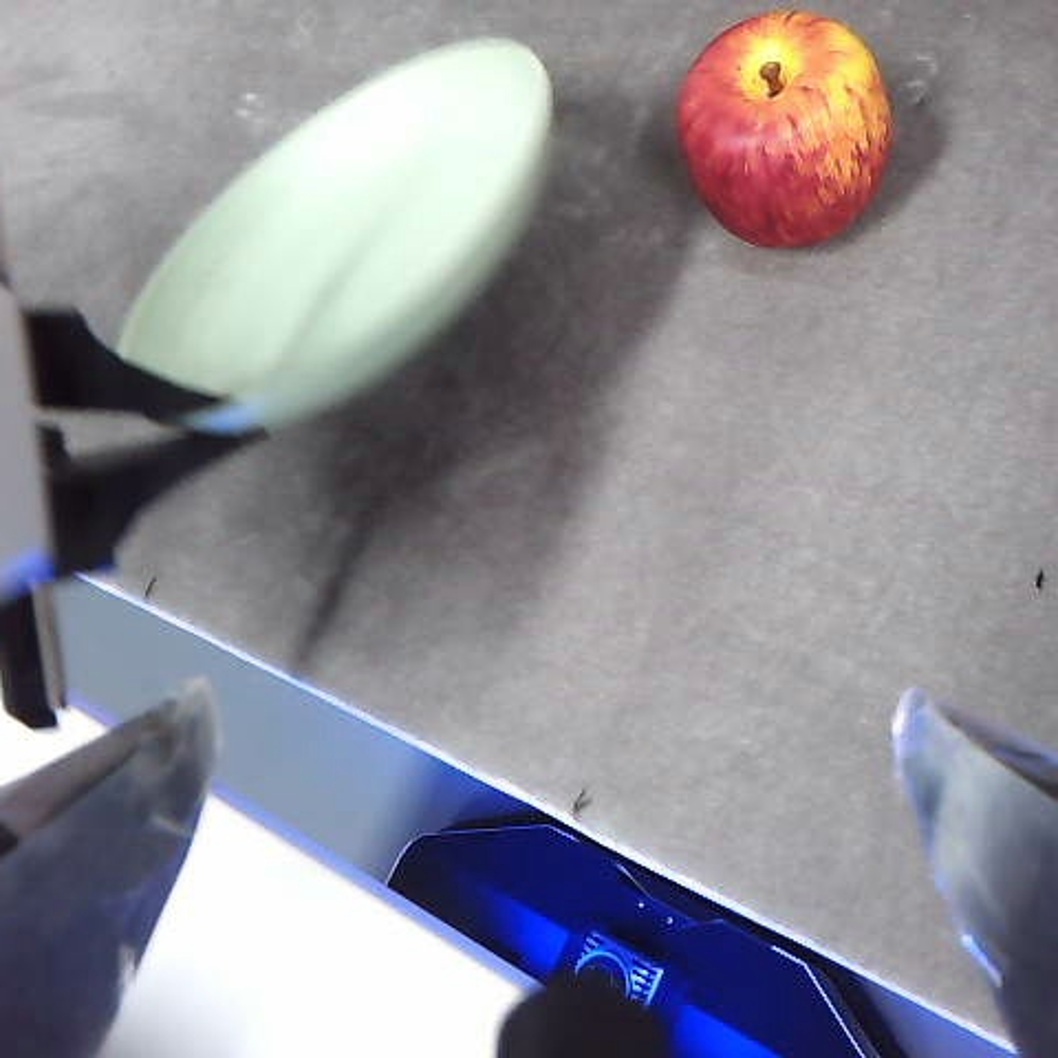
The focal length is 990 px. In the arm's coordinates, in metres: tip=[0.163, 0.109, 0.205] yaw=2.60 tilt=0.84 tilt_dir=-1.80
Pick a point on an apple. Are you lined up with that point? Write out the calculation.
Apple: at (783, 100)
Spot straight below the gripper: (765, 863)
Gap right in the picture ≈ 0.032 m
Gap up in the picture ≈ 0.228 m
Picture right, in the arm's axes = (cos(yaw), sin(yaw)) = (cos(2.60), sin(2.60)) = (-0.857, 0.516)
Picture up, in the arm's axes = (-sin(yaw), cos(yaw)) = (-0.516, -0.857)
Move = gap right · picture right + gap up · picture up = 0.032 · (-0.857, 0.516) + 0.228 · (-0.516, -0.857) = (-0.145, -0.179) m
New position = tip + move = (0.163, 0.109) + (-0.145, -0.179) = (0.018, -0.070) m
Length of the move = √((-0.145)² + (-0.179)²) = 0.230 m
Lined up (within 0.02 m)? 0.230 ≥ 0.02, so no
